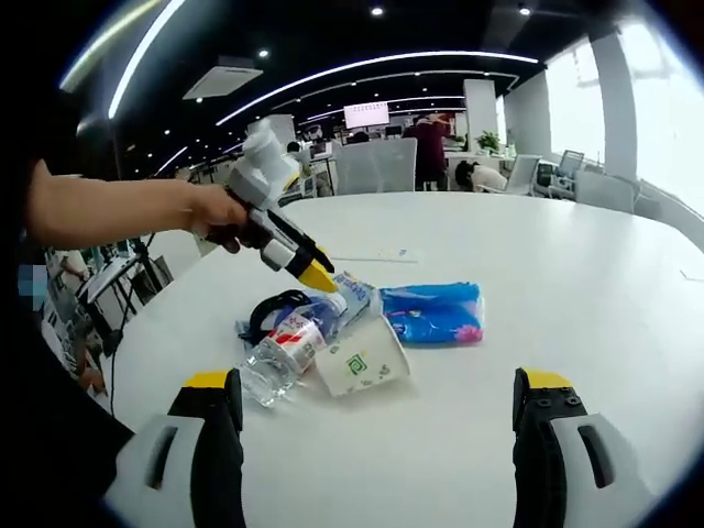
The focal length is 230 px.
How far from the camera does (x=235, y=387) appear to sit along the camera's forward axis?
8.2cm

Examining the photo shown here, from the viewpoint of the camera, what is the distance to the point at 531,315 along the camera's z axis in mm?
302

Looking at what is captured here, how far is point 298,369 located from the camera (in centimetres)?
25.6

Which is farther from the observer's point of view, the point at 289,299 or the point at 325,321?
the point at 289,299

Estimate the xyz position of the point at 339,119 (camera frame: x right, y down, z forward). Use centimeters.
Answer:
(-86.1, -407.3, 534.7)

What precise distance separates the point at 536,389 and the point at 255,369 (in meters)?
0.281

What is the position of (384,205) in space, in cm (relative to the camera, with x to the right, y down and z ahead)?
(5.4, -25.6, 90.9)

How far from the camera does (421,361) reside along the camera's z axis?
27.5 centimetres

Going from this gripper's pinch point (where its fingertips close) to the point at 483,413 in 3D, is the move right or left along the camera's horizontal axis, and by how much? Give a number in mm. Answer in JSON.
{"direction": "right", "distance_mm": 111}

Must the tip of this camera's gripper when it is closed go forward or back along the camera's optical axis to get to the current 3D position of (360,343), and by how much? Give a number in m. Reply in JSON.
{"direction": "forward", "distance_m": 0.094}

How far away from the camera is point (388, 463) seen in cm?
16.8

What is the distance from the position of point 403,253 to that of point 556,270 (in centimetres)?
35.6

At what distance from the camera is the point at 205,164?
4853mm

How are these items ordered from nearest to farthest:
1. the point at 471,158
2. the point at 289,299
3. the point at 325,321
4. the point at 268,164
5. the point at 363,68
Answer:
the point at 268,164, the point at 325,321, the point at 289,299, the point at 471,158, the point at 363,68

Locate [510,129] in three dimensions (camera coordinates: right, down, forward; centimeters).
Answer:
(335.2, -335.0, 408.2)

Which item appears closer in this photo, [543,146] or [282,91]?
[543,146]

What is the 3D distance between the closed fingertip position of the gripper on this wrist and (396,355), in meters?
0.093

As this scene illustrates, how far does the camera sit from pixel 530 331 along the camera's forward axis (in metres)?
0.276

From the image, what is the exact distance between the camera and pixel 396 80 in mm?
4235

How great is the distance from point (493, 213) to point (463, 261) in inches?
14.43

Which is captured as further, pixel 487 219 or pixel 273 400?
pixel 487 219

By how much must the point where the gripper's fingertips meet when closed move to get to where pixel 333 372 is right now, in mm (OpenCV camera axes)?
(-49, 50, 90)

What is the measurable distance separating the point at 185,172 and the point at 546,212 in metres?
7.274

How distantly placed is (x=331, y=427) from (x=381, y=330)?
0.126 meters

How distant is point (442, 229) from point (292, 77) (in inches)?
196.40

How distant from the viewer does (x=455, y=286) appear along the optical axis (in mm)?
304

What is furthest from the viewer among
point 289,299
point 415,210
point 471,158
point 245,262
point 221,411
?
point 471,158
